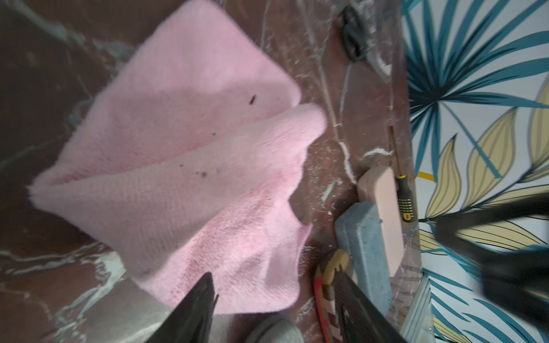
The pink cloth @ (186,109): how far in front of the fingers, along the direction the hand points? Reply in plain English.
Along where the gripper points, the separation between its tips and the pink cloth @ (186,109) is 7.6 centimeters.
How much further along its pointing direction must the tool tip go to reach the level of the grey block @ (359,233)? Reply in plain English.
Looking down the gripper's axis, the fingertips are behind the grey block @ (359,233) by 11.2 centimeters.
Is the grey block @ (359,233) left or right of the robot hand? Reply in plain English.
To line up with the grey block @ (359,233), the gripper must shift right.
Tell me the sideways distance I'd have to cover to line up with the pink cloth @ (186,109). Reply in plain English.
The TCP must translate sideways to align with the pink cloth @ (186,109), by 6.2 centimeters to the left.
